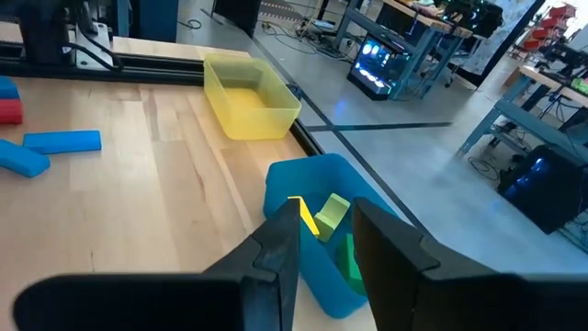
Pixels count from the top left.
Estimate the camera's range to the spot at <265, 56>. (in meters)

3.084 meters.

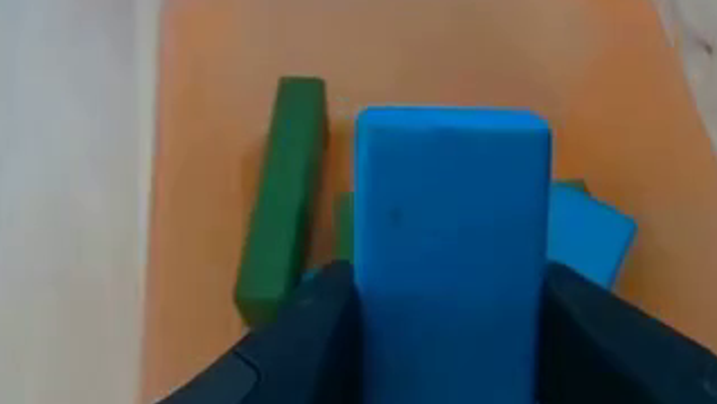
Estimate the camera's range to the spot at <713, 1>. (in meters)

0.273 meters.

